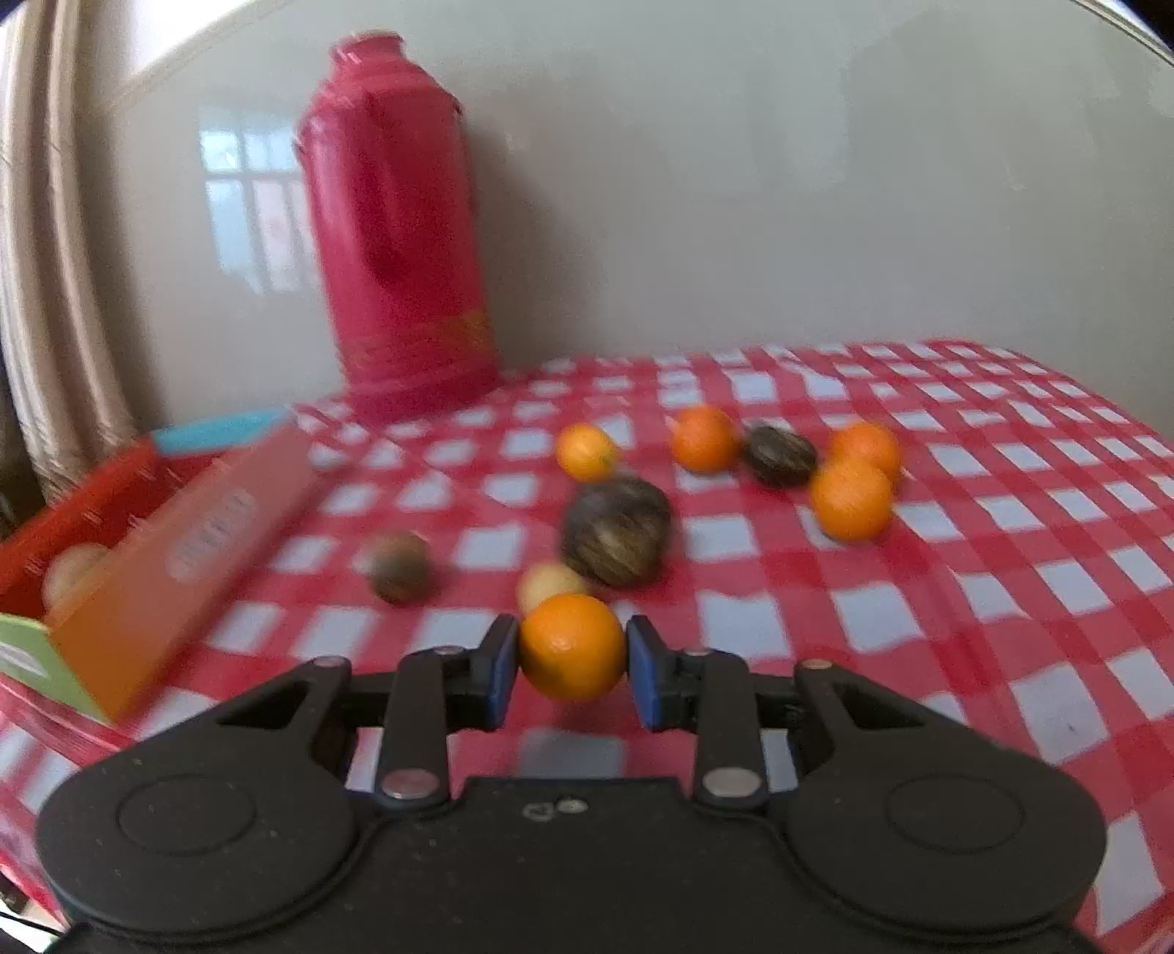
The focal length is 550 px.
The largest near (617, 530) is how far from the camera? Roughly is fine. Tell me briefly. The largest near (617, 530) appears at a camera distance of 21 centimetres.
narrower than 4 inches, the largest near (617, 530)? Yes.
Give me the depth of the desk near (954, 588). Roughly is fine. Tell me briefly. Measured from the camera, the desk near (954, 588) is 17 centimetres away.
